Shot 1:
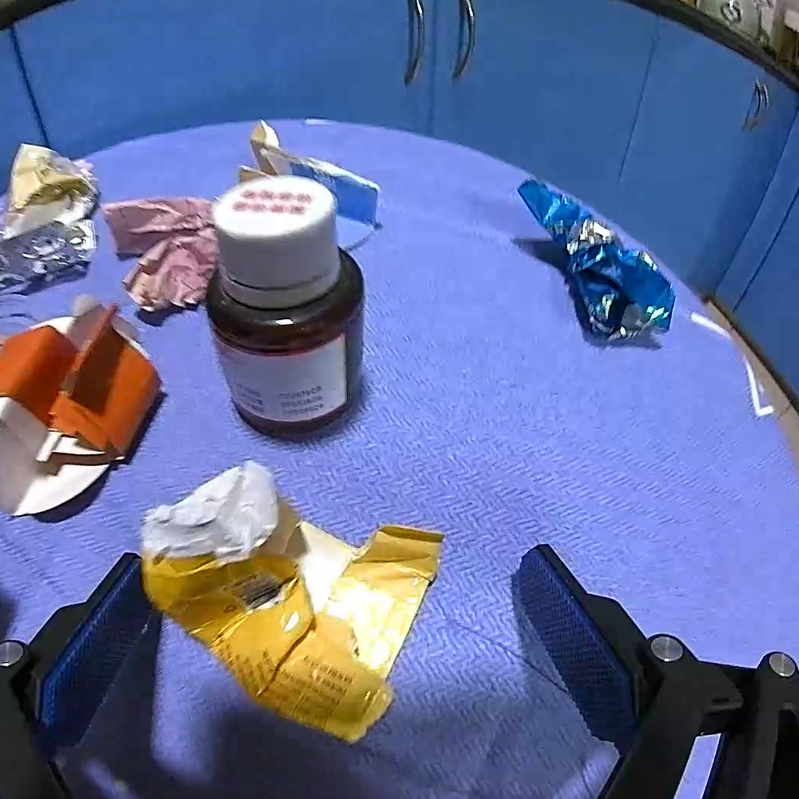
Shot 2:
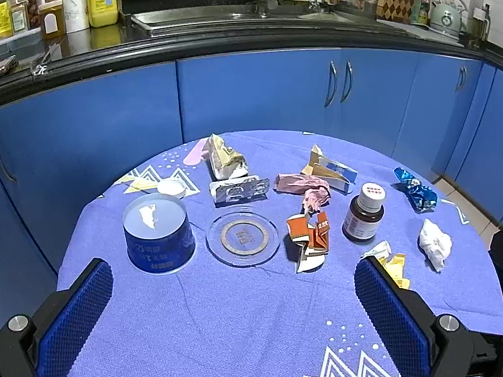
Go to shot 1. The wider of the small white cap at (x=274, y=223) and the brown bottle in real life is the brown bottle.
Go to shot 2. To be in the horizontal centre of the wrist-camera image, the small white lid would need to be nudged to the left.
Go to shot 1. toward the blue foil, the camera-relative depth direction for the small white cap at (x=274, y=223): farther
